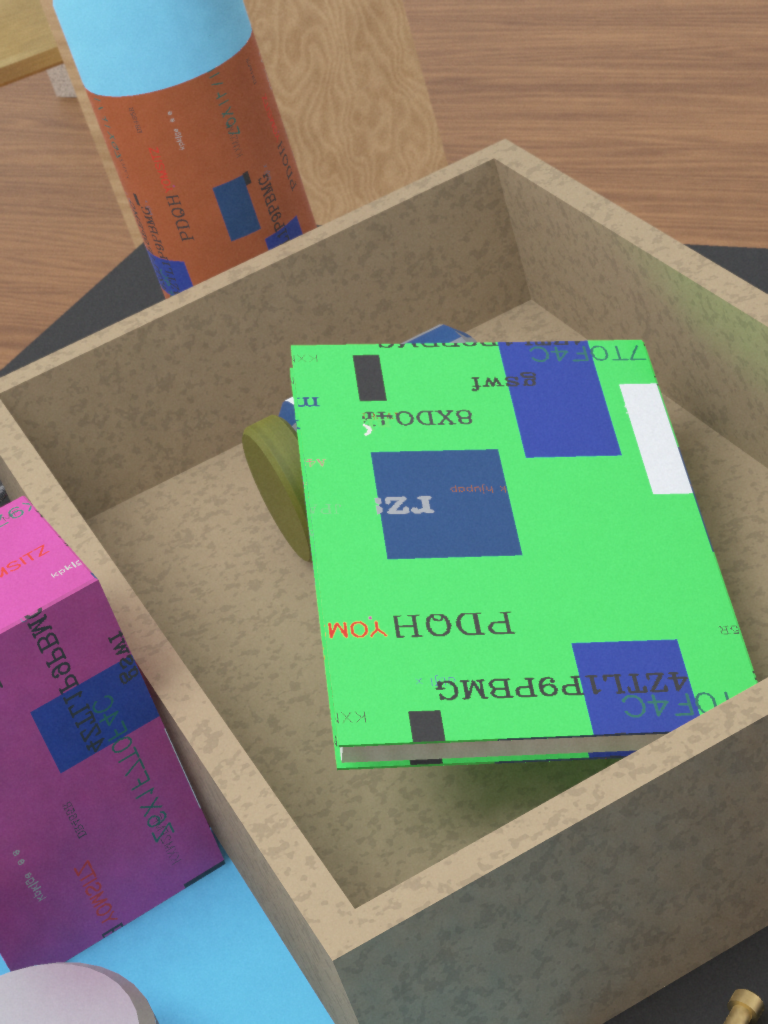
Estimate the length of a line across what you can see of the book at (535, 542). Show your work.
Actual size ≈ 13.6 cm
Opposite edges: (313, 569), (703, 523)
Size in the image = √((703 - 313)² + (569 - 523)²) = 393 px
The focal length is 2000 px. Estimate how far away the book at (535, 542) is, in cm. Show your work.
Depth = focal length × actual size / size in the image = 2000 × 13.6 / 393 = 69.2 cm
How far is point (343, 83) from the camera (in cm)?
239.8
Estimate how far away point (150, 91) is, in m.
0.82
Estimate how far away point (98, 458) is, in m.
0.84
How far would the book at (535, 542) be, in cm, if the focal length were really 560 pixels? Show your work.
Depth = focal length × actual size / size in the image = 560 × 13.6 / 393 = 19.4 cm
